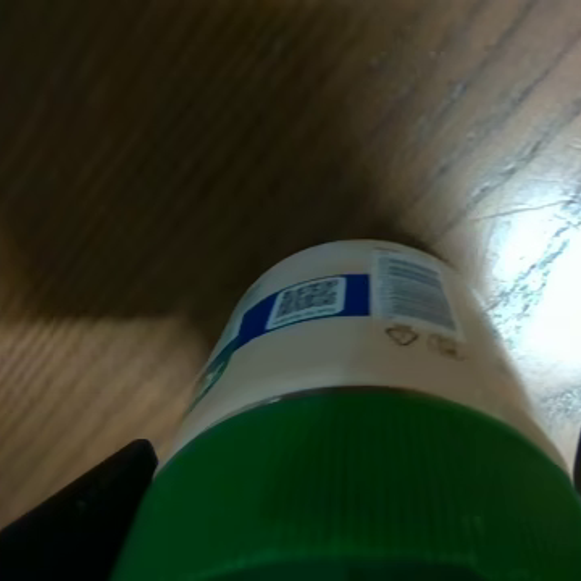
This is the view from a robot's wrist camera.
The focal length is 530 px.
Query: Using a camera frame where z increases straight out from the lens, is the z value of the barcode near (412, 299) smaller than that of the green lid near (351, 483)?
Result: No
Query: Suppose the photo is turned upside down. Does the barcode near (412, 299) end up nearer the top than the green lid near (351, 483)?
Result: No
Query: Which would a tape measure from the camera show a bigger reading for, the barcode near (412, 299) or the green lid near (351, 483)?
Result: The barcode
